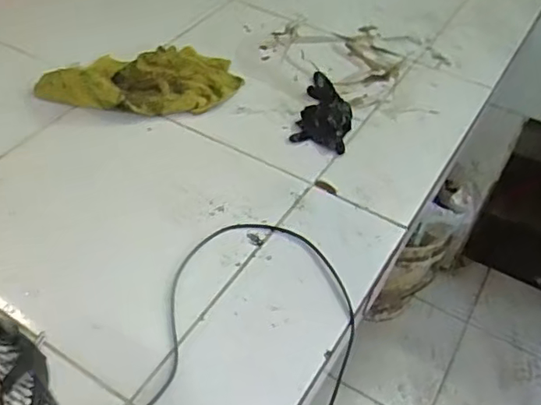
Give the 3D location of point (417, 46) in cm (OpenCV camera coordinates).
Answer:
(28.9, -30.9, 114.9)

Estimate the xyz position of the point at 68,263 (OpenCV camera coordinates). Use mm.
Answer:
(-255, 77, 675)

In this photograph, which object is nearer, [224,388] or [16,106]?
[224,388]

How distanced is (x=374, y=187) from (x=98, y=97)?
44.6 cm

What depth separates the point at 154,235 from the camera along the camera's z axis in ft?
2.291

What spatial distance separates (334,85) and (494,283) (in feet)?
4.415

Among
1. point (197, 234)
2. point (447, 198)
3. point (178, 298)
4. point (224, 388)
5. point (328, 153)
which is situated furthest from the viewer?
point (447, 198)

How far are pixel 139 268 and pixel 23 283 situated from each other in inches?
5.65

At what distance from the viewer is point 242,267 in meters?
0.686

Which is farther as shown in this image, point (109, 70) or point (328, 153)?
point (109, 70)

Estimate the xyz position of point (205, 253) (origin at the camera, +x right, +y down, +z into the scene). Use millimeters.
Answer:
(-83, 65, 694)

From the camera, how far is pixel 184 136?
33.73 inches

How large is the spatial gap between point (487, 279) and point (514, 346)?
286 mm

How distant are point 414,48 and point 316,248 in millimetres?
607

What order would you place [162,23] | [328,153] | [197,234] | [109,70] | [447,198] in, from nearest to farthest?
[197,234]
[328,153]
[109,70]
[162,23]
[447,198]

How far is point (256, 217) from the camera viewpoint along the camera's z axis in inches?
29.57

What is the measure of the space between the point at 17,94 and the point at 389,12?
0.791 m

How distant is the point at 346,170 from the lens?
837mm

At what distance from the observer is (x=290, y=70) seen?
3.369ft

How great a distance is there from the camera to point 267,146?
34.09 inches

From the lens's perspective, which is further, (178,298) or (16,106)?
(16,106)

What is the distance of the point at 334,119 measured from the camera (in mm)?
888

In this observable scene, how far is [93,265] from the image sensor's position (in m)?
0.673
